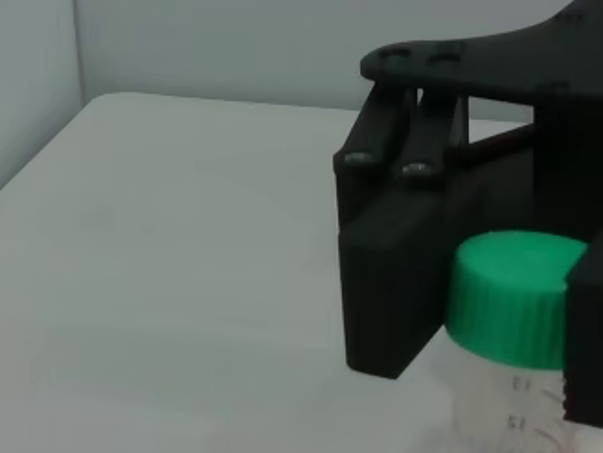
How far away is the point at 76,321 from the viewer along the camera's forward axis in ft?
1.930

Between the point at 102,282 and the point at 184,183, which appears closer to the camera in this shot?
the point at 102,282

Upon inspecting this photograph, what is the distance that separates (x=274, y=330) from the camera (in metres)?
0.588

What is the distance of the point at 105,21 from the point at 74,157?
14.8cm

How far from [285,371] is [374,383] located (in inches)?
1.70

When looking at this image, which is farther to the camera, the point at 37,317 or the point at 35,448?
the point at 37,317

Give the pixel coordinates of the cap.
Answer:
(517, 295)

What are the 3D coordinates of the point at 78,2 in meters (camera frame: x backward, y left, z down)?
(-0.869, 0.175, -0.176)

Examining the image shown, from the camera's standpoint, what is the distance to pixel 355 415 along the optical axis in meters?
0.525

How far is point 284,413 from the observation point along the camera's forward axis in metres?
0.524

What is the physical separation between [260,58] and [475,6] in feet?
0.539

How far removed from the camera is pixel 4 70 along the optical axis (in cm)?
74.3

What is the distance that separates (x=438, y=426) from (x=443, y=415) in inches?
0.41

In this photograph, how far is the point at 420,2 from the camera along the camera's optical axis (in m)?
0.834

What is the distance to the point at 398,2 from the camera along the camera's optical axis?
2.744 ft

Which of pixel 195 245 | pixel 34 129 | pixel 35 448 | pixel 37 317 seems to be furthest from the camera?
pixel 34 129

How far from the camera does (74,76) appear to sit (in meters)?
0.878

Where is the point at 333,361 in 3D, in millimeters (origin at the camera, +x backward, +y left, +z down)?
(-564, -16, 68)
